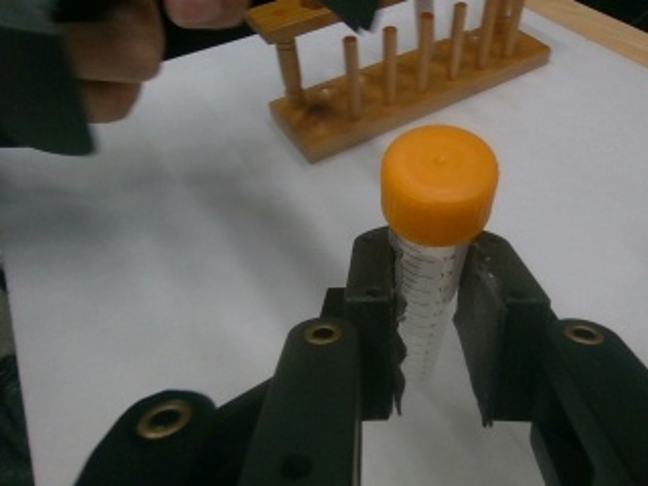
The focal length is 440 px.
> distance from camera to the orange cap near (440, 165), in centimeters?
roughly 6.3 cm
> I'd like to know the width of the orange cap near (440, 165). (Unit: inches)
roughly 0.6 in
